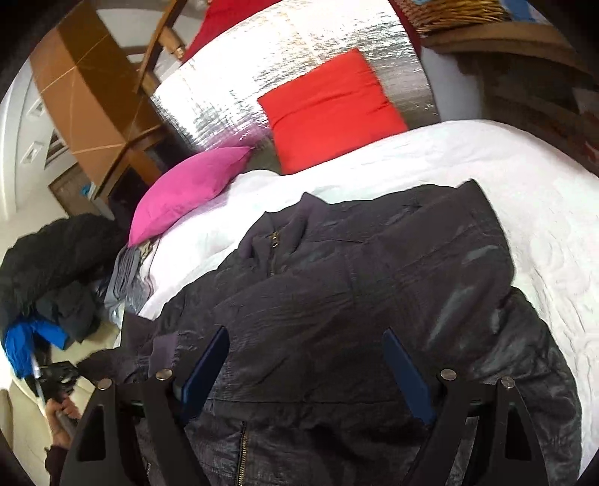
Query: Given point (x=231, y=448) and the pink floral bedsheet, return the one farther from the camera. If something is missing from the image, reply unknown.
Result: unknown
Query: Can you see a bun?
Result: No
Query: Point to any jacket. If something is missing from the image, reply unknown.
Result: (x=356, y=299)
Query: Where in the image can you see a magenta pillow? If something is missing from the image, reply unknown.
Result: (x=187, y=186)
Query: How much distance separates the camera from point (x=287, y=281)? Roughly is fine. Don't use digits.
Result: Ten inches
